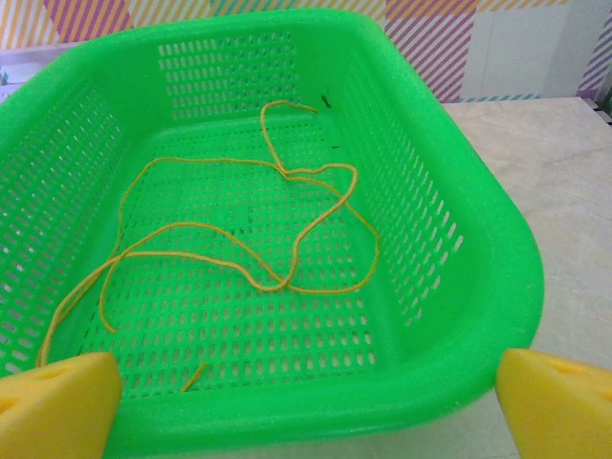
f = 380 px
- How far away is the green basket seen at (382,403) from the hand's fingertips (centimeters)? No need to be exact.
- 2 centimetres
